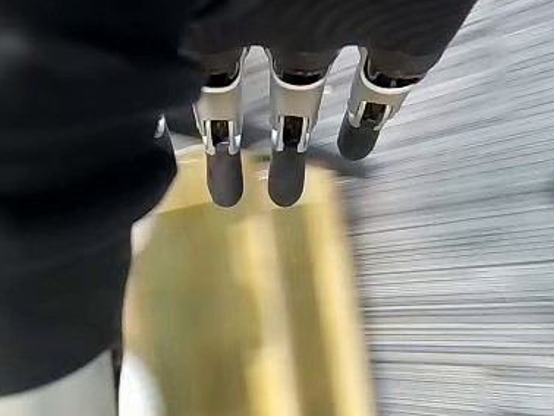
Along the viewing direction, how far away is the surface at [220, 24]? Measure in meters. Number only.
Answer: 0.064
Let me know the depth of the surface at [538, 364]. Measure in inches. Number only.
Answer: 20.1
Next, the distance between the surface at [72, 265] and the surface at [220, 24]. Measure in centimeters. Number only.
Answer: 3.9
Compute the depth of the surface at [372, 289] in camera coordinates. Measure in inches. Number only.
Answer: 24.5
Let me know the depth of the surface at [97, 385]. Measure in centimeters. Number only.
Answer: 6.1
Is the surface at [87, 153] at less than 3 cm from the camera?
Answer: no
